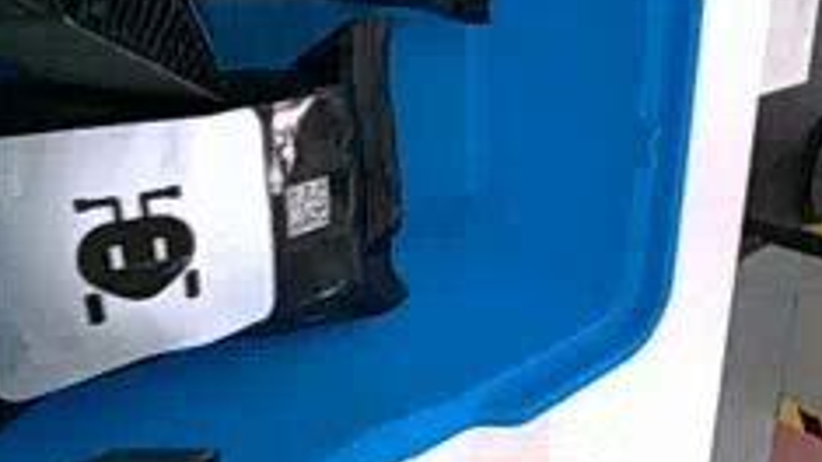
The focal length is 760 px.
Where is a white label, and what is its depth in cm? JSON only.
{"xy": [110, 218], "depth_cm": 16.5}
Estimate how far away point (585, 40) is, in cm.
23.3
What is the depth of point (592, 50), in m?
0.232
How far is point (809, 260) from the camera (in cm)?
235.0
